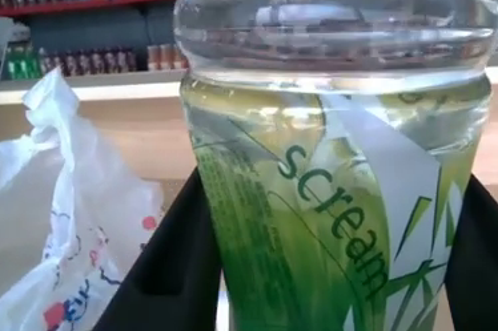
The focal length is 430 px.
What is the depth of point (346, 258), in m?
0.082
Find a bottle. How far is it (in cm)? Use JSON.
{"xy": [329, 126], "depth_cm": 7.3}
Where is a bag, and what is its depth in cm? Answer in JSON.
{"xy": [33, 165], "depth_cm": 52.4}
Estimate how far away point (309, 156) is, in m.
0.075
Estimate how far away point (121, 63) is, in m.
2.234
